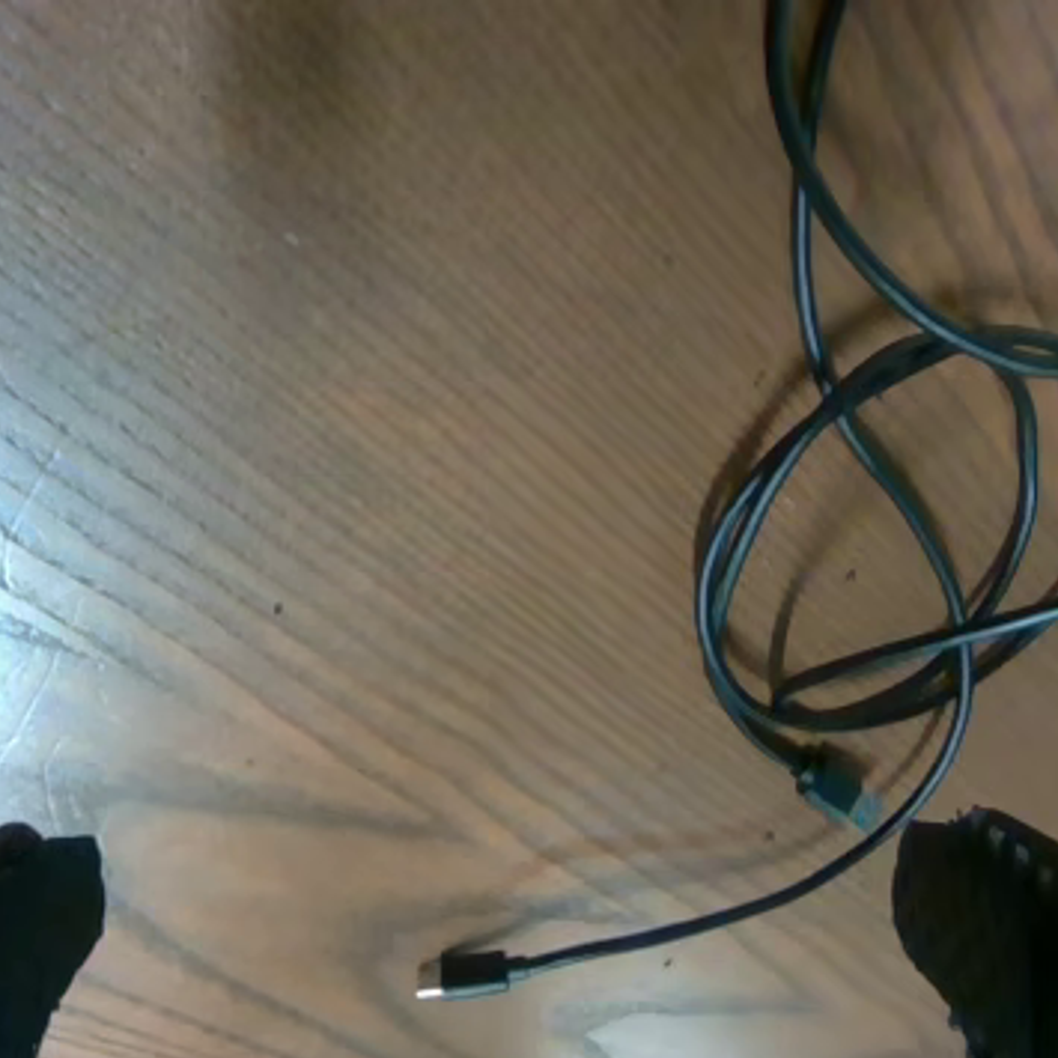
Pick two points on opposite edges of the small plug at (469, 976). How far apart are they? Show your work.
Real size ≈ 3.4 cm
Endpoints: (418, 976), (526, 976)
Apparent size = 526 − 418 = 108 px
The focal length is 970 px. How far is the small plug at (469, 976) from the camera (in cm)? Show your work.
Depth = focal length × real size ÷ apparent size = 970 × 3.4 ÷ 108 = 30.5 cm
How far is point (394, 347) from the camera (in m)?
0.204
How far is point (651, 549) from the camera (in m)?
0.248
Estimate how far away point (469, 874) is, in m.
0.277
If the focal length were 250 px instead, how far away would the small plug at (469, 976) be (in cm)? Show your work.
Depth = focal length × real size ÷ apparent size = 250 × 3.4 ÷ 108 = 7.9 cm
